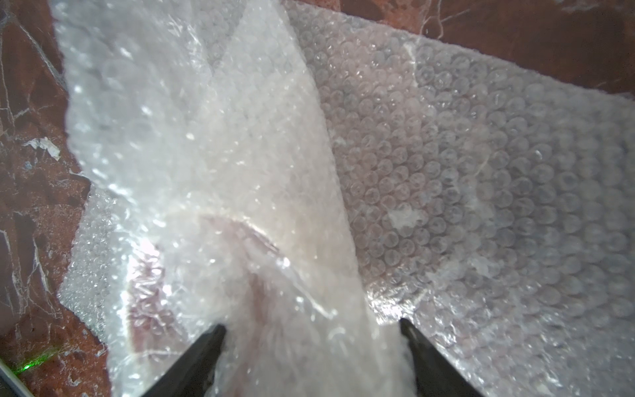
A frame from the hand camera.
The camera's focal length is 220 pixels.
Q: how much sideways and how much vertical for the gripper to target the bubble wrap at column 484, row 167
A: Right 0.102 m; up 0.045 m.
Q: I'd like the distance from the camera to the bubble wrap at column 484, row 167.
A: 0.132 m.
